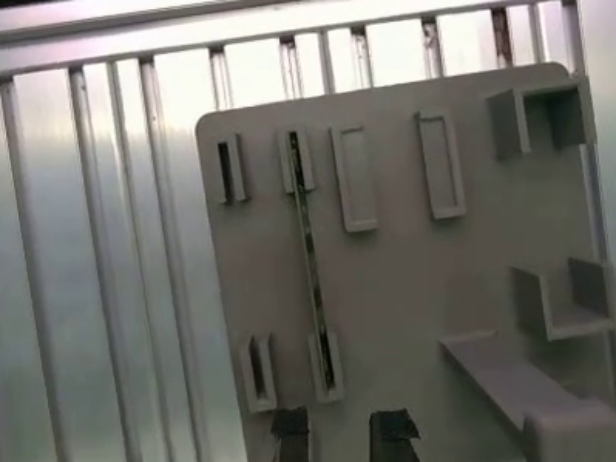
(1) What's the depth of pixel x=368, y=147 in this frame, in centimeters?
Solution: Roughly 32.9cm.
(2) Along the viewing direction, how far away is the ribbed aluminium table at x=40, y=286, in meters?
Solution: That's 0.346m.
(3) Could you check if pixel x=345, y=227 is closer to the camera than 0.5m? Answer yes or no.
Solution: yes
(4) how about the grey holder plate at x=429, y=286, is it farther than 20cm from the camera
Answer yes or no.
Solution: yes
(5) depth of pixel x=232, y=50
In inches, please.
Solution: The camera is 13.2in from pixel x=232, y=50.
